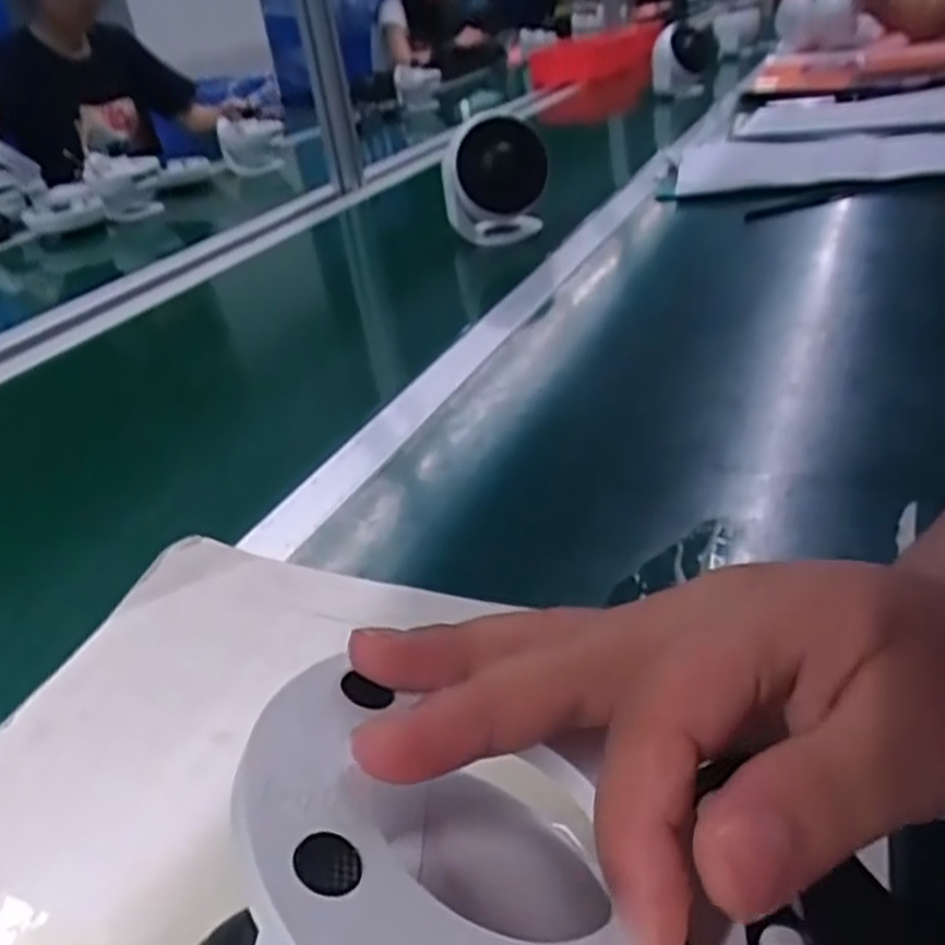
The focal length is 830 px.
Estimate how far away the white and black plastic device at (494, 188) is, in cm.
95.7
